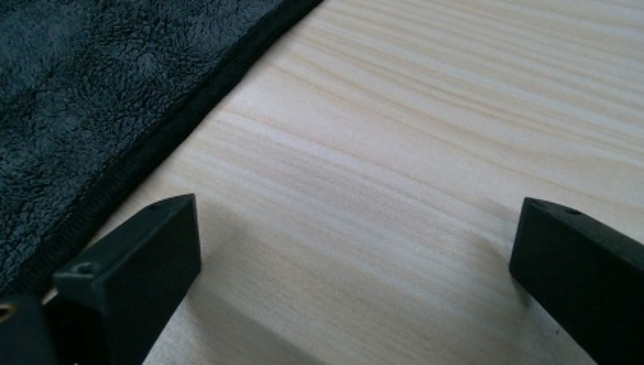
Need the closer of the surface at (233, 292) and the surface at (330, 63) to the camera.
The surface at (233, 292)
How far away does the surface at (517, 312) sit from the point where this was shot, in cm?
9 centimeters
What's the depth to the surface at (280, 225), in cm?
10 centimeters
How far back from the lens is the surface at (403, 181), in cm?
11 centimeters
